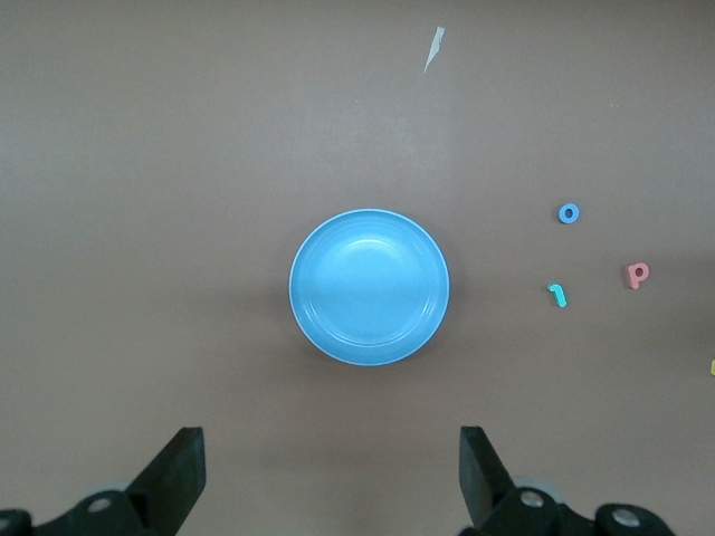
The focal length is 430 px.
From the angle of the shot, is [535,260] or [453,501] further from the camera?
[453,501]

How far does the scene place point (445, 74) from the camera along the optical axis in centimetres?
51.7

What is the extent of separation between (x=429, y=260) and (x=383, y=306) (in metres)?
0.08

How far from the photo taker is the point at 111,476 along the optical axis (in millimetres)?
602

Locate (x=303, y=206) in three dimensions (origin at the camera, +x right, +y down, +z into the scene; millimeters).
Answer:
(-72, -84, 543)

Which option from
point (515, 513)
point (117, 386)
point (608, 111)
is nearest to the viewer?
point (515, 513)

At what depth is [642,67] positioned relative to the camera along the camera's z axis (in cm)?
51.6

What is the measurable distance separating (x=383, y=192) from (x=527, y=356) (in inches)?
11.36

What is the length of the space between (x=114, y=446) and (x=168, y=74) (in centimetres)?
49.8

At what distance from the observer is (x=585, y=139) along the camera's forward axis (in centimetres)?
52.9

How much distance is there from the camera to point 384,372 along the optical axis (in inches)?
22.71

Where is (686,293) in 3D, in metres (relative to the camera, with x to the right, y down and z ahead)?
(0.425, 0.026, 0.560)

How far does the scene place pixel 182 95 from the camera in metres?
0.52

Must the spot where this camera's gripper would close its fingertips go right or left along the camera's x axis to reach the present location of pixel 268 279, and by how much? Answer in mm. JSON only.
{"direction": "left", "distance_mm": 108}

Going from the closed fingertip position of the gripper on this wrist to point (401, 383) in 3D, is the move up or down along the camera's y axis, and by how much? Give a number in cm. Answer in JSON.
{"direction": "down", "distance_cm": 8.6}

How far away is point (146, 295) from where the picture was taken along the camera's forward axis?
56.1 cm

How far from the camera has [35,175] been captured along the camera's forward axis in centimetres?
53.8

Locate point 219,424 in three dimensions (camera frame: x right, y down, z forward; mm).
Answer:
(-193, 208, 589)

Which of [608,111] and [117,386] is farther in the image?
[117,386]

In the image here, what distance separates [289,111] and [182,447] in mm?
466

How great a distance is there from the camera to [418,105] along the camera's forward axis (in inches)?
20.60

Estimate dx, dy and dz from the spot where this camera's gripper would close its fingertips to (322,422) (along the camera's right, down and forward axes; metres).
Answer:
(-0.042, 0.142, 0.424)

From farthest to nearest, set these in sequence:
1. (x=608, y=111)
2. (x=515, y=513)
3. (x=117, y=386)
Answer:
1. (x=117, y=386)
2. (x=608, y=111)
3. (x=515, y=513)

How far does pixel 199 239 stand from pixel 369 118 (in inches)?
10.27

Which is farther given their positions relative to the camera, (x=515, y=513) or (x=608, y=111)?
(x=608, y=111)

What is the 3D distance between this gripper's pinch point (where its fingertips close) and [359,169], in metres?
0.42
